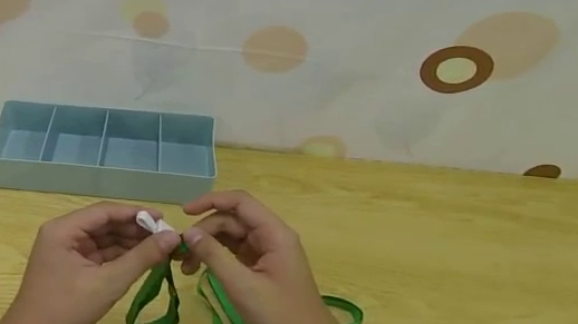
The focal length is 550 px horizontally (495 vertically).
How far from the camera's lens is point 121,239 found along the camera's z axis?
1.449ft

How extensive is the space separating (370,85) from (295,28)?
135 millimetres

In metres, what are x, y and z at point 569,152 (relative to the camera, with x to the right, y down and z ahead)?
(0.342, -0.020, 0.854)

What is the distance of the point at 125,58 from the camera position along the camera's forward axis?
65.3 cm

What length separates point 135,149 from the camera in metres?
0.75

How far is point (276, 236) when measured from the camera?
0.42m

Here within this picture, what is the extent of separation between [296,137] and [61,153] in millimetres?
321

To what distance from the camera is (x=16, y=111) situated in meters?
0.69

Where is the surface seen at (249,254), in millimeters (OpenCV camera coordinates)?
(-32, 81, 465)

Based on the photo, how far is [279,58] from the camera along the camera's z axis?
26.63 inches

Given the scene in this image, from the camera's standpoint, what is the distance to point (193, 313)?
597 mm

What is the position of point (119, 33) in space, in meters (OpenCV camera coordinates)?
(-0.193, -0.167, 0.623)

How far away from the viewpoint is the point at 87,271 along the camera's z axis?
39.0 centimetres

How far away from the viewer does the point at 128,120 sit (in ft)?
2.38

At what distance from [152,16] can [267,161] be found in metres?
0.28
